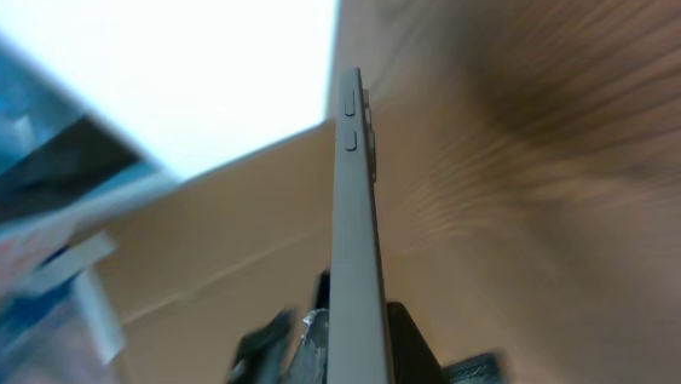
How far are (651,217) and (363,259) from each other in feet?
0.731

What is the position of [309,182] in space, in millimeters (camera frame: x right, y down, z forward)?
(-71, -22, 897)

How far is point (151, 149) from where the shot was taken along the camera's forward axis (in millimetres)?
703

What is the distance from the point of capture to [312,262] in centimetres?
85.9

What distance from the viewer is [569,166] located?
26.4 centimetres

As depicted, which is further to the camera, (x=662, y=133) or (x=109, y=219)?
(x=109, y=219)

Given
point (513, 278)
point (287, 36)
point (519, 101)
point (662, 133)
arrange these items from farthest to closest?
point (287, 36), point (513, 278), point (519, 101), point (662, 133)

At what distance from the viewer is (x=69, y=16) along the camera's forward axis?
382 mm

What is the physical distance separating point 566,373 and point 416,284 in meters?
0.391

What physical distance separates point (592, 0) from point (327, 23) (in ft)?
1.387

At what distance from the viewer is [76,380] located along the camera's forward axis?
2.457 feet

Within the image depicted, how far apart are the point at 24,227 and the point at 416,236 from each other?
2.550 feet

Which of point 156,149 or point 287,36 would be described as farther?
point 156,149

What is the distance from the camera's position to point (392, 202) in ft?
2.260

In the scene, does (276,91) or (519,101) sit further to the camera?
(276,91)

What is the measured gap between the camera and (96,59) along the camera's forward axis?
44.8 centimetres

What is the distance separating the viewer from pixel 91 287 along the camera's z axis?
2.577ft

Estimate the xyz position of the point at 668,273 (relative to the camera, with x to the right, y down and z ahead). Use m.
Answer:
(0.193, 0.048, 0.225)

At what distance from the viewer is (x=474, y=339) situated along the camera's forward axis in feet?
1.915

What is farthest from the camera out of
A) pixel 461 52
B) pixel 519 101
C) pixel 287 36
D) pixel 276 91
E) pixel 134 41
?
pixel 276 91

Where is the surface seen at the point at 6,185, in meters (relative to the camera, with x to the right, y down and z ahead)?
(-0.577, -0.010, 0.684)

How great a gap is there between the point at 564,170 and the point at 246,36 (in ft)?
1.377

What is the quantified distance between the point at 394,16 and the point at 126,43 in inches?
11.78
